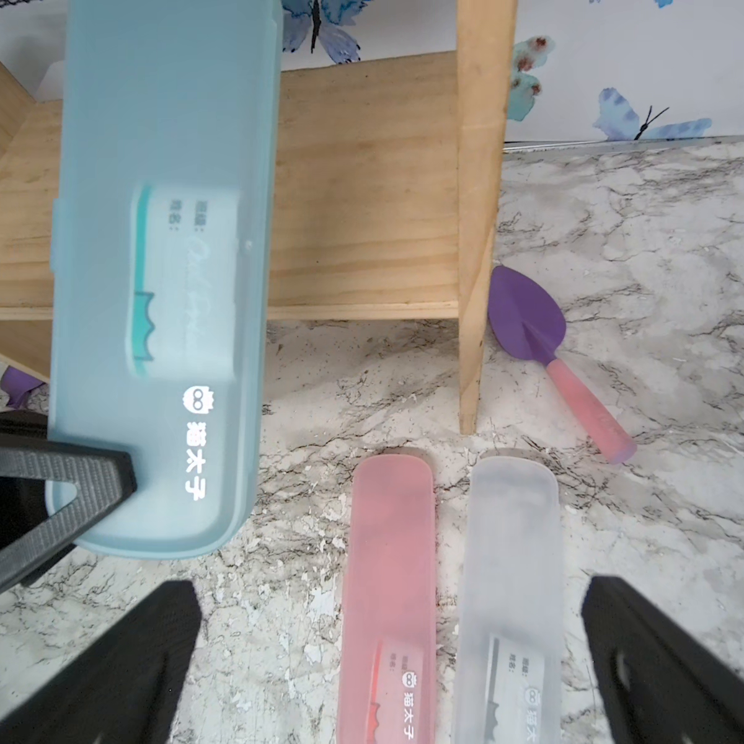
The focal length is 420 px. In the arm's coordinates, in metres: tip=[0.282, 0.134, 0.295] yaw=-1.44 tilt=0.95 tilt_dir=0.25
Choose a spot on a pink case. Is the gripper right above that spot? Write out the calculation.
Pink case: at (385, 680)
Spot straight below the gripper: (432, 604)
Gap right in the image ≈ -0.038 m
Gap up in the image ≈ -0.049 m
Image right, in the arm's axes = (cos(yaw), sin(yaw)) = (cos(-1.44), sin(-1.44)) = (0.130, -0.991)
Image up, in the arm's axes = (-sin(yaw), cos(yaw)) = (0.991, 0.130)
Move = gap right · image right + gap up · image up = -0.038 · (0.130, -0.991) + (-0.049) · (0.991, 0.130) = (-0.053, 0.031) m
New position = tip + move = (0.282, 0.134) + (-0.053, 0.031) = (0.229, 0.165) m
Distance to move = √((-0.053)² + 0.031²) = 0.061 m
Lined up (within 0.02 m)? 0.061 ≥ 0.02, so no
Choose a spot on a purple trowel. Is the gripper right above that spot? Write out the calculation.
Purple trowel: at (526, 316)
Spot straight below the gripper: (432, 604)
Gap right in the image ≈ 0.110 m
Gap up in the image ≈ 0.251 m
Image right, in the arm's axes = (cos(yaw), sin(yaw)) = (cos(-1.44), sin(-1.44)) = (0.130, -0.991)
Image up, in the arm's axes = (-sin(yaw), cos(yaw)) = (0.991, 0.130)
Move = gap right · image right + gap up · image up = 0.110 · (0.130, -0.991) + 0.251 · (0.991, 0.130) = (0.263, -0.076) m
New position = tip + move = (0.282, 0.134) + (0.263, -0.076) = (0.545, 0.058) m
Distance to move = √(0.263² + (-0.076)²) = 0.274 m
Lined up (within 0.02 m)? 0.274 ≥ 0.02, so no
